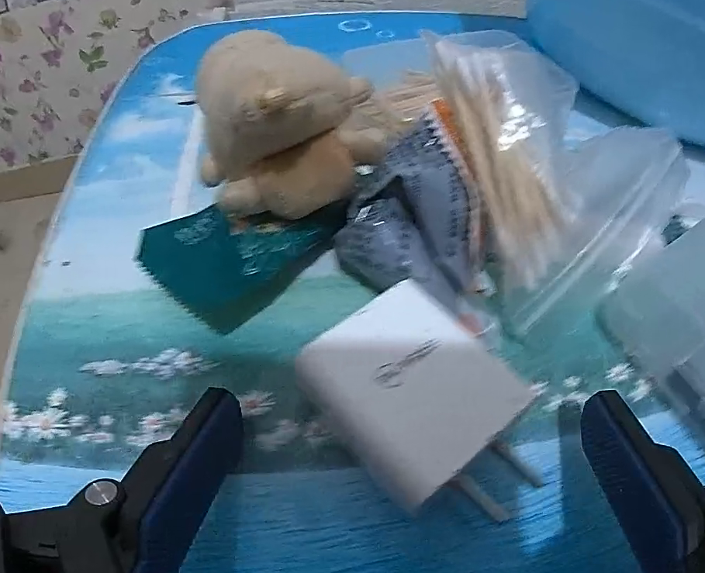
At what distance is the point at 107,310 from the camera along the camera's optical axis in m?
0.144

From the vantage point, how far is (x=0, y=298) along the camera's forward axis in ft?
2.613

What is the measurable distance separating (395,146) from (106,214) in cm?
11.9

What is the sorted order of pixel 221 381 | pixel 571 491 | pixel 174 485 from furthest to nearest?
pixel 221 381 > pixel 571 491 > pixel 174 485

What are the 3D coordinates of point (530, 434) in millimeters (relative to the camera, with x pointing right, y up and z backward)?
(47, -41, -118)

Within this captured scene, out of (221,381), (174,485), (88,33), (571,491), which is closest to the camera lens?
(174,485)

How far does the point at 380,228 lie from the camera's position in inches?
5.03

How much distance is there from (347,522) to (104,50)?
2.943ft

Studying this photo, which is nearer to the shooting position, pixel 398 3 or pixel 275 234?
pixel 275 234

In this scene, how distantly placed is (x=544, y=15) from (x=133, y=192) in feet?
0.728

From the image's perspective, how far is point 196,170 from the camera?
0.183 meters

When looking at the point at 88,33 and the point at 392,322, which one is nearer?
the point at 392,322

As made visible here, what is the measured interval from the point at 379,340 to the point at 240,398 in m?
0.046

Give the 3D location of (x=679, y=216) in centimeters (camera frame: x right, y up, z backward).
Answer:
(13.9, 2.9, -16.7)

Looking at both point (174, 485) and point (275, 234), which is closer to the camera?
point (174, 485)

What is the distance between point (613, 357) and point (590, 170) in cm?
5.9

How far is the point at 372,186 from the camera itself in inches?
5.01

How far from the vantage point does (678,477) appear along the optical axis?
66 mm

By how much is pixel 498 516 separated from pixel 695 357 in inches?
2.70

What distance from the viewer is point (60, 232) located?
0.165 meters

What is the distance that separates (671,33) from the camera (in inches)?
5.77

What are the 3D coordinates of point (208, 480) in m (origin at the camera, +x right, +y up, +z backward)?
(-0.032, -0.042, -0.094)

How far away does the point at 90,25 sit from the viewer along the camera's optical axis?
2.170 ft
